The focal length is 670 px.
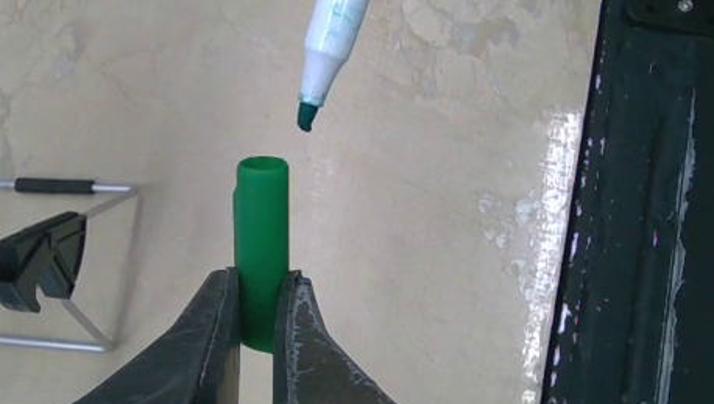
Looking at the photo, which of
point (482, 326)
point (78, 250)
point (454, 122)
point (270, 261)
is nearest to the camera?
point (270, 261)

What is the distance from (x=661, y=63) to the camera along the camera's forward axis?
1.509 ft

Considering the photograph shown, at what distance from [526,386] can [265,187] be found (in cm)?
32.5

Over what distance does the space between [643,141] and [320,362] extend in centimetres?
40.4

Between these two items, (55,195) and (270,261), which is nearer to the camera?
(270,261)

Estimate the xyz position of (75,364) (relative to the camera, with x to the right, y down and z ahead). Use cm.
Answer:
(-17.6, 10.1, 40.7)

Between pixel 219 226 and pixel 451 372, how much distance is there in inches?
6.72

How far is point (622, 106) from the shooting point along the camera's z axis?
1.488 feet

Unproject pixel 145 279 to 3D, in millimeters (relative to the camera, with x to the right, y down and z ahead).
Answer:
(-136, 50, 421)

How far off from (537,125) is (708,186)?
11.0 cm

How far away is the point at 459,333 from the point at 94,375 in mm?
227

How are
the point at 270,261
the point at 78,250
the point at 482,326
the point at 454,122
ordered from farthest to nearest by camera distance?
the point at 454,122
the point at 482,326
the point at 78,250
the point at 270,261

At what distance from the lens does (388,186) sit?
1.446ft

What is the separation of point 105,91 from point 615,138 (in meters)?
0.343

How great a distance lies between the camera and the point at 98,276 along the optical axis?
0.420 meters

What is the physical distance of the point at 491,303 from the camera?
426mm

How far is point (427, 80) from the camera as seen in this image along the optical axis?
0.459 m

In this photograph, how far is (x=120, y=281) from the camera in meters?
0.420

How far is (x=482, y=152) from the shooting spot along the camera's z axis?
448 mm

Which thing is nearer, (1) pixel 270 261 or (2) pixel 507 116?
(1) pixel 270 261

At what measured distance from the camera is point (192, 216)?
43.1cm

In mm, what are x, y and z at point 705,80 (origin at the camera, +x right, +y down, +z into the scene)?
(227, -80, 456)
